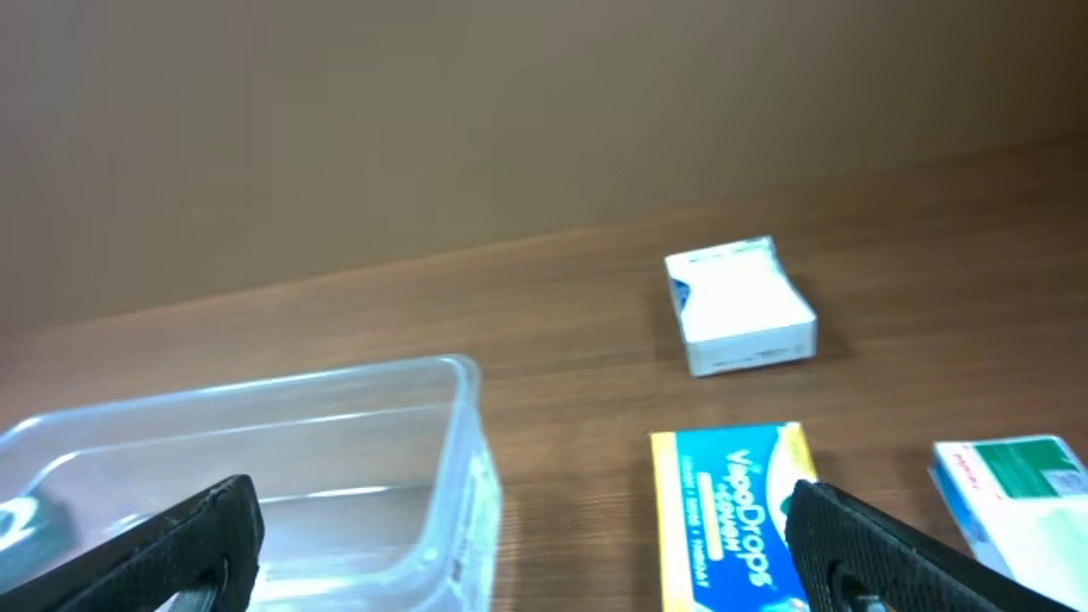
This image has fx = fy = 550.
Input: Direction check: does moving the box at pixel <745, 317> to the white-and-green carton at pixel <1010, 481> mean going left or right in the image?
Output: right
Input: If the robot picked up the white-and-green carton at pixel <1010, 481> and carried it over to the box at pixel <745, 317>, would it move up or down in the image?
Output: up
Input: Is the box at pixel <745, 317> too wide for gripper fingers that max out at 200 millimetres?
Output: no
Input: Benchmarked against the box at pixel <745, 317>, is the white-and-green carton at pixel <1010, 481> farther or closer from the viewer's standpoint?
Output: closer
